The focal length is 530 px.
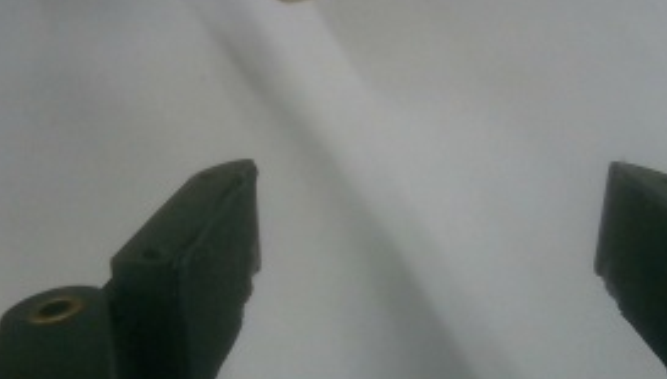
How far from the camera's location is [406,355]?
0.16 m

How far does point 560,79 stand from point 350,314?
126 mm

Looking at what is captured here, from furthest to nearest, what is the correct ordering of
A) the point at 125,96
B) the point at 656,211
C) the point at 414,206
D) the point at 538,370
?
the point at 125,96
the point at 414,206
the point at 538,370
the point at 656,211

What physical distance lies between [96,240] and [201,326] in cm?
12.6

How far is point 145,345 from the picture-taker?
2.79 inches

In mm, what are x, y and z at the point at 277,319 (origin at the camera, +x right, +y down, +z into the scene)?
(-17, 40, 168)

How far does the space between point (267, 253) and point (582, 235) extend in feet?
0.35

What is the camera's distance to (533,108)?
0.657 feet

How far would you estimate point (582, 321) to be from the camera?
160 mm

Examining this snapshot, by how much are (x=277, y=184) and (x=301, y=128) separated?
0.083ft

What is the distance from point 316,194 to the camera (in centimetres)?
18.8

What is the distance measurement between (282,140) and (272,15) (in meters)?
0.07

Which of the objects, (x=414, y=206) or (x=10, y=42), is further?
(x=10, y=42)

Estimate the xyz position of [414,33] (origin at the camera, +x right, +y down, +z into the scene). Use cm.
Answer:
(3.5, -6.7, 22.4)

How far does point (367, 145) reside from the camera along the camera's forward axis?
19.7 centimetres

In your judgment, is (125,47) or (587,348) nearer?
(587,348)

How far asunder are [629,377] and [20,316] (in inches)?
6.09

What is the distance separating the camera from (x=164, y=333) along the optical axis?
0.230 ft

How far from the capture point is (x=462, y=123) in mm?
199

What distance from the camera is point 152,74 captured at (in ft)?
0.72

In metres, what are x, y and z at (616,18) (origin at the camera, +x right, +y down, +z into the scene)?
(0.126, -0.076, 0.221)

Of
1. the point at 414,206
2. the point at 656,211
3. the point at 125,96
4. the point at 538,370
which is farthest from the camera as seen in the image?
the point at 125,96

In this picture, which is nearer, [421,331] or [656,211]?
[656,211]
